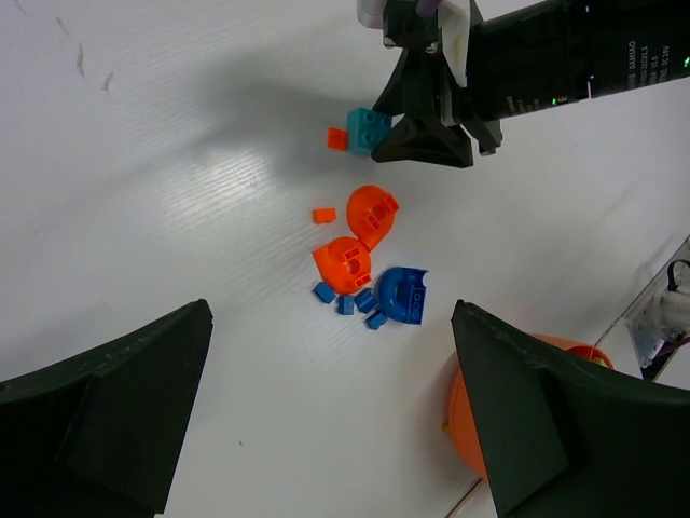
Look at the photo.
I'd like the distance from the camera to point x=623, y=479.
approx. 61mm
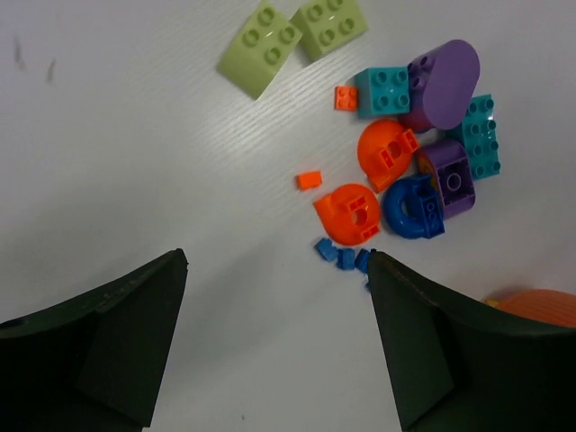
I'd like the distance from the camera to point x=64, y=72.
approx. 201mm
